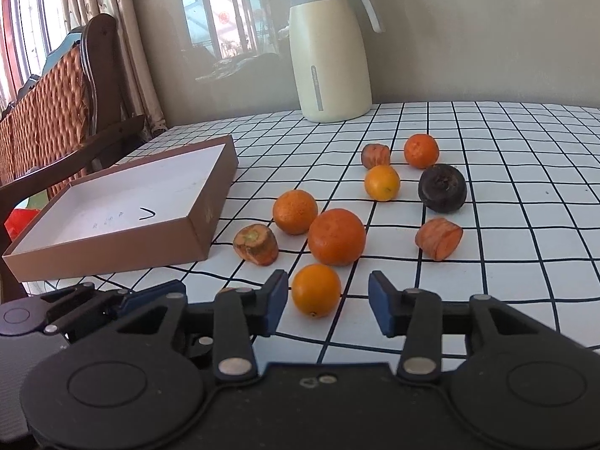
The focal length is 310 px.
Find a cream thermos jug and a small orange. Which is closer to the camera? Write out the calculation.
Cream thermos jug: pixel (325, 36), depth ≈ 46.0 cm
Small orange: pixel (316, 284), depth ≈ 18.5 cm
Comparison: 18.5 < 46.0
Closer: small orange
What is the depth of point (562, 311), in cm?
14.8
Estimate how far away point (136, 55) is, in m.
0.685
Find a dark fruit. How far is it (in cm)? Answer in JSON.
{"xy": [442, 188], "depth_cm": 25.3}
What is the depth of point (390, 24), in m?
0.532
